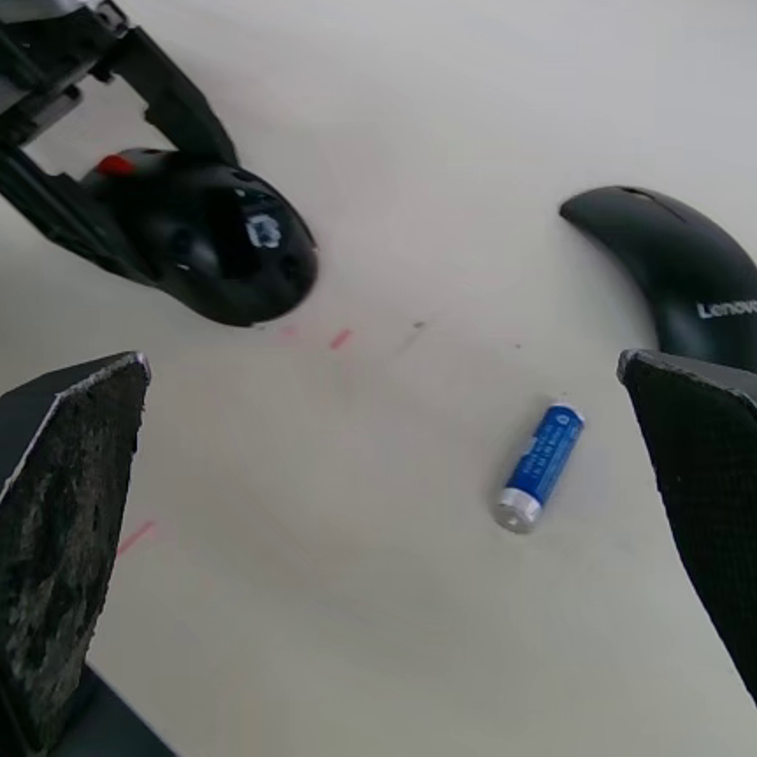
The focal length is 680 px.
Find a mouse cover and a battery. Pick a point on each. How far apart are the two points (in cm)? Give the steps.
Mouse cover: pixel (673, 273), depth ≈ 26.1 cm
Battery: pixel (538, 462), depth ≈ 22.2 cm
Gap across the image ≈ 9.3 cm
Depth gap = 26.1 - 22.2 = 3.9 cm
Straight-line distance = √(gap across the image² + depth gap²) = √(9.3² + 3.9²) = 10.1 cm
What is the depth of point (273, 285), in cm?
25.7
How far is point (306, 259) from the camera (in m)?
0.27
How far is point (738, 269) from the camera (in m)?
0.26
